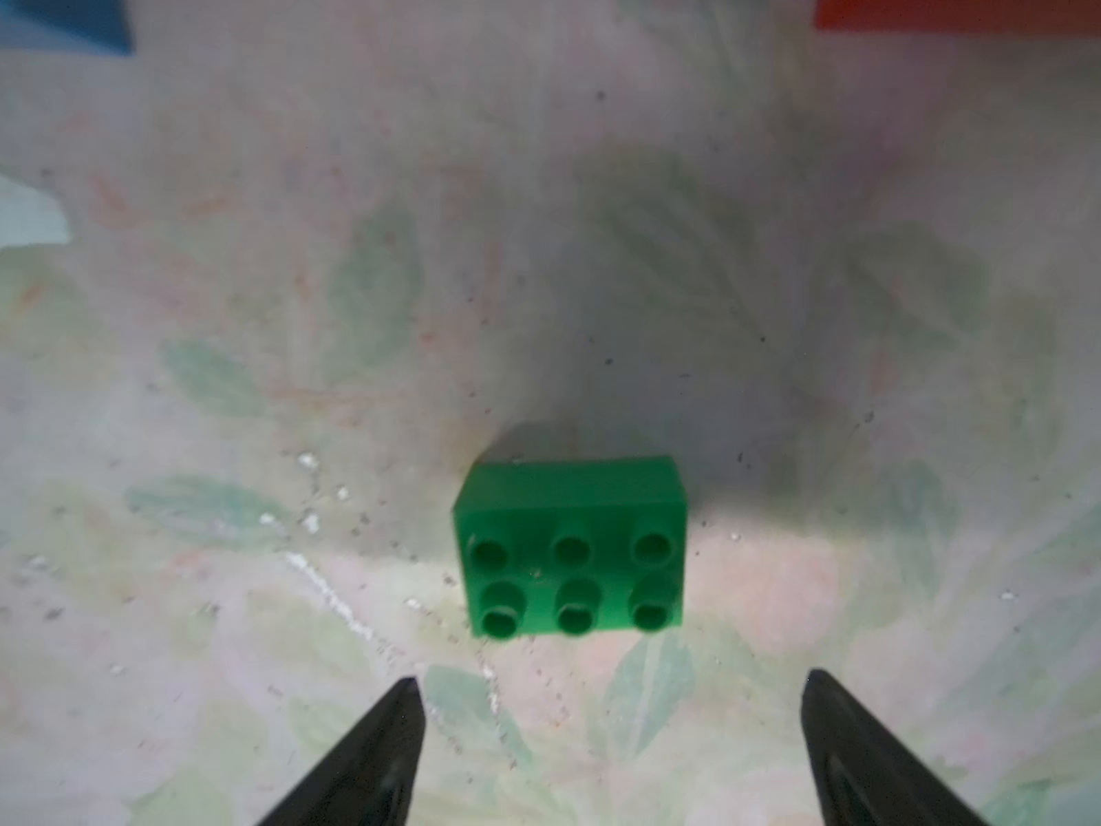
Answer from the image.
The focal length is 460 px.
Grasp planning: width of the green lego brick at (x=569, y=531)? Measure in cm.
4.4 cm

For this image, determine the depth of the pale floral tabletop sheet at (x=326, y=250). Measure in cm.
9.0 cm

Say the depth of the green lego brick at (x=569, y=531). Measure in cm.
9.0 cm

